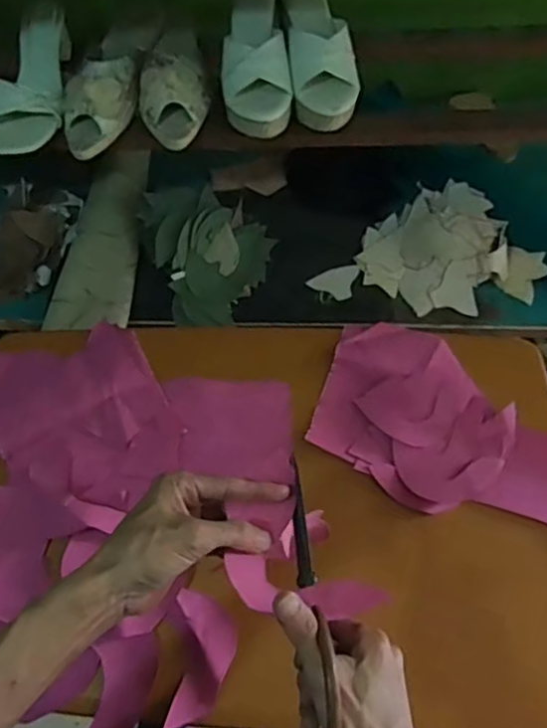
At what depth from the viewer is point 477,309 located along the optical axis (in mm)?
1001

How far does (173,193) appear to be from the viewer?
996 mm

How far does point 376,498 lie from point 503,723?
0.262 m

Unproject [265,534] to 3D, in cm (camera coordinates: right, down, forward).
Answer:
(-0.6, 12.7, 46.5)

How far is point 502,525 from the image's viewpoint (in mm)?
754

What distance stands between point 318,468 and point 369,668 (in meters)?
0.362

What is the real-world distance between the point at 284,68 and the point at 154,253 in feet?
1.047

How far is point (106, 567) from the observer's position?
0.409 meters

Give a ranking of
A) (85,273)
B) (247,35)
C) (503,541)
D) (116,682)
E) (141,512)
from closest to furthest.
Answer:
(141,512) < (116,682) < (503,541) < (247,35) < (85,273)

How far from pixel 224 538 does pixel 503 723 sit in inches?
17.24

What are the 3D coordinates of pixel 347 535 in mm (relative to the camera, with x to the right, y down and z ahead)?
(86, 201, 740)

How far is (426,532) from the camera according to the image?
742mm

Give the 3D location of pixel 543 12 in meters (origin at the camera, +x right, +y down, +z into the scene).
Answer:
(0.438, -0.572, 1.125)

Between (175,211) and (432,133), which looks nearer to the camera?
(432,133)

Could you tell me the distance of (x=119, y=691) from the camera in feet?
2.141

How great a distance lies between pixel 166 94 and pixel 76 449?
447 mm

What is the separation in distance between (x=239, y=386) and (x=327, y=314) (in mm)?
242

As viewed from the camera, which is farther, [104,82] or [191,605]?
[104,82]

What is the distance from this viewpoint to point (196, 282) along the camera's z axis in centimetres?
97.7

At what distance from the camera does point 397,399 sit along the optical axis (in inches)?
31.84

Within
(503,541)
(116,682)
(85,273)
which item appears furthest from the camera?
(85,273)

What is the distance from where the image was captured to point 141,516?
430 mm

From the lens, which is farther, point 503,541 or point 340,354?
point 340,354
